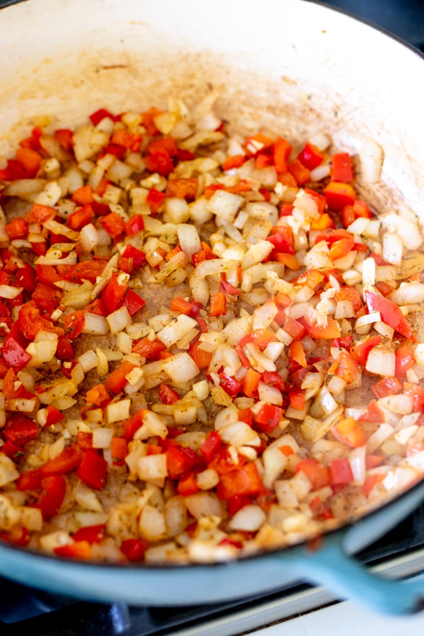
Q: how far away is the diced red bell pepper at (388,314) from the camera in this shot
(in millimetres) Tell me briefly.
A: Maybe 363 millimeters.
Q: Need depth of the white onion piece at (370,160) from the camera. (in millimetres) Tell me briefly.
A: I'd estimate 394 millimeters.
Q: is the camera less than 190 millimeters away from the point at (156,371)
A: No.
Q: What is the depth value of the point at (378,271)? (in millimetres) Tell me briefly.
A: Looks like 377 millimeters.
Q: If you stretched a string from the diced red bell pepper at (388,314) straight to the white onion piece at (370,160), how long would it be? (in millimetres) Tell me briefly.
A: Looks like 76 millimeters.
